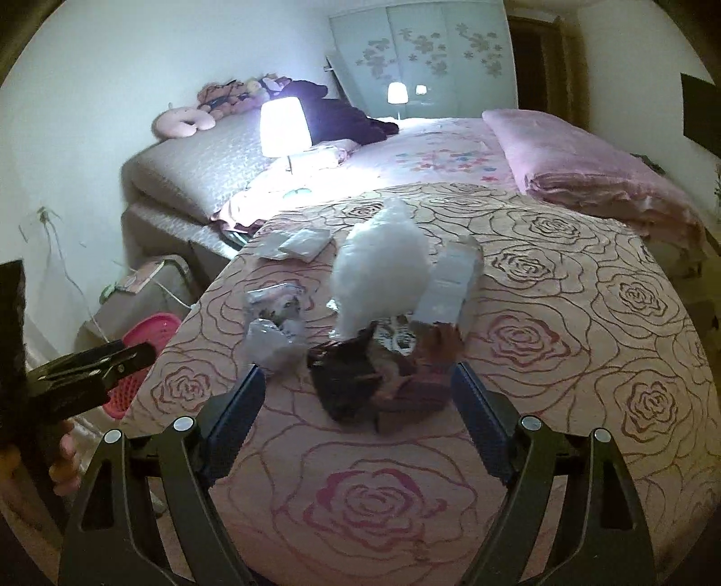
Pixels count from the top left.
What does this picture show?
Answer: It shows a bedroom where plastic bags and packaging lie on a rose-patterned cover in front of a gripper, with a lit lamp and pink bedding behind.
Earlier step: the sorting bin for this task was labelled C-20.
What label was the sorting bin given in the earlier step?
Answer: C-20
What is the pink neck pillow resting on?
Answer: It is resting on top of the grey cushioned furniture by the wall.
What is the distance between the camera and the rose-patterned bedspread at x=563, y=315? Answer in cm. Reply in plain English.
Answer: I'd say 19.4 cm.
